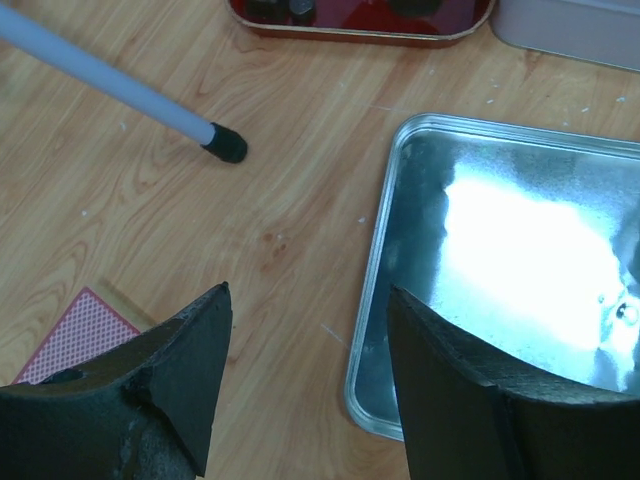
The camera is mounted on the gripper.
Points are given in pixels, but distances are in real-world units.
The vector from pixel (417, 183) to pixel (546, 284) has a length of 3.6 inches.
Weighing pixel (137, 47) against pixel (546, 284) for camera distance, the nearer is pixel (546, 284).
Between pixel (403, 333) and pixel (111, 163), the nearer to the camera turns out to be pixel (403, 333).
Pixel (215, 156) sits 10.5 inches from the camera.
